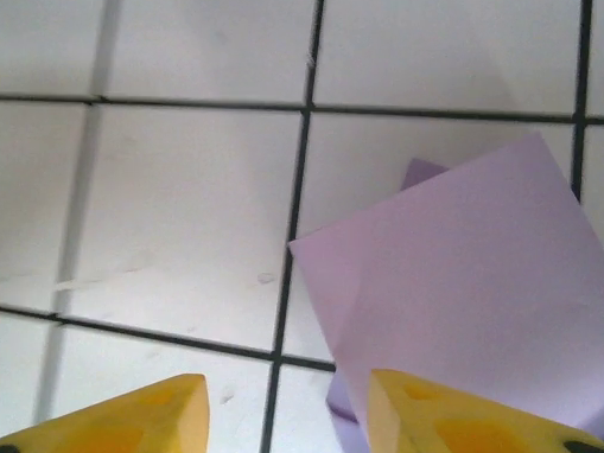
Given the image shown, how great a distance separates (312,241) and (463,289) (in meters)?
0.058

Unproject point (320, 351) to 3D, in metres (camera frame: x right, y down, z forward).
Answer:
(0.007, 0.048, 0.179)

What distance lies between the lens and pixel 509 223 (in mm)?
172

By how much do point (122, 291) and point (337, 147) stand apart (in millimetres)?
109

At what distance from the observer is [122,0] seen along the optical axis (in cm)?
21.5

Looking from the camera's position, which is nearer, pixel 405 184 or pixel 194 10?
pixel 405 184

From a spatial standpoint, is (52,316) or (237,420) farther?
(52,316)

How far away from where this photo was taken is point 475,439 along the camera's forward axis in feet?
0.235

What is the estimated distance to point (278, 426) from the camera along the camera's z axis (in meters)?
0.178

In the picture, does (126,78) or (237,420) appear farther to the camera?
(126,78)

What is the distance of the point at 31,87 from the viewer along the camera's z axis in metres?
0.219

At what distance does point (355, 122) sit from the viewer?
18.7 cm

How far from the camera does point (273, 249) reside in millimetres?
187

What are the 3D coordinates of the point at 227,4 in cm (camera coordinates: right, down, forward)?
(-3.3, -9.8, 20.4)

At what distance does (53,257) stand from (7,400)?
0.066m

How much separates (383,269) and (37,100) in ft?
0.592

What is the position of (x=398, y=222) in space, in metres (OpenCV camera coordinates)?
(0.036, -0.002, 0.179)

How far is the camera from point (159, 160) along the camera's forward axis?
20.1cm

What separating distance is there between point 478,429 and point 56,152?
0.209 m

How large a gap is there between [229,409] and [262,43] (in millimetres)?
152

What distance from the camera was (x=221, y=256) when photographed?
19.1cm
